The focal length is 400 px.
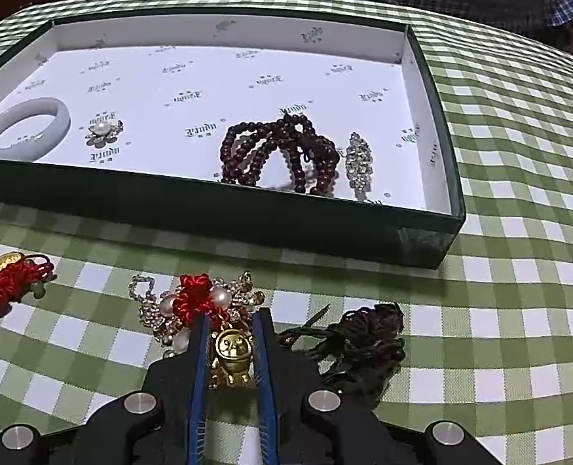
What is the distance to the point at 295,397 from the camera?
8.0cm

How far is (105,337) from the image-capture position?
0.147 meters

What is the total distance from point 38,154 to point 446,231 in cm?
23.3

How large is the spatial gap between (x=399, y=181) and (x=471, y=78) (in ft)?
0.572

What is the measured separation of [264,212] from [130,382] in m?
0.086

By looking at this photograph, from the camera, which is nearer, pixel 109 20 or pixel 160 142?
pixel 160 142

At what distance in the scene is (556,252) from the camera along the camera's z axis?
186mm

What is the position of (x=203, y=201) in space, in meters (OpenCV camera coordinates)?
(-0.034, -0.013, 0.163)

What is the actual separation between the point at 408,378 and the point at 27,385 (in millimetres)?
151

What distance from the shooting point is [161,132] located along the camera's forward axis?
0.233 meters

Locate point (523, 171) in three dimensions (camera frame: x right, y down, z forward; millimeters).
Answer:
(156, -38, 227)

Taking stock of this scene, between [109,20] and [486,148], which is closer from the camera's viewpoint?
[486,148]

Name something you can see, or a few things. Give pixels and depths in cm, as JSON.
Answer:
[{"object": "little gold charm", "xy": [232, 357], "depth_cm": 11.5}, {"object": "sparkly clip", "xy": [357, 157], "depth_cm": 20.8}]

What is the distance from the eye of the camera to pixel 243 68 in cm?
28.8

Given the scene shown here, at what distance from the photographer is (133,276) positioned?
0.166 meters

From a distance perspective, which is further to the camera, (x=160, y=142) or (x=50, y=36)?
(x=50, y=36)

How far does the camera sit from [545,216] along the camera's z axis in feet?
0.668

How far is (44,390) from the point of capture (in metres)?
0.128
